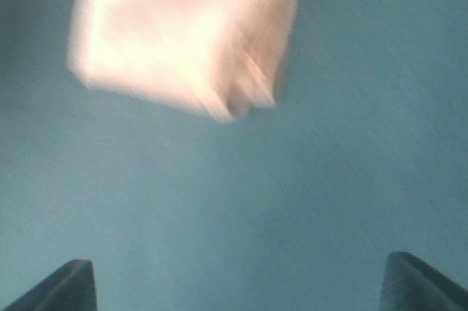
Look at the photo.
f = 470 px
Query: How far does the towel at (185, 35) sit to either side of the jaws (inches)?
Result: left by 1.4 inches
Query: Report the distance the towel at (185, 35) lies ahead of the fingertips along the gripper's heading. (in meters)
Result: approximately 0.307 meters
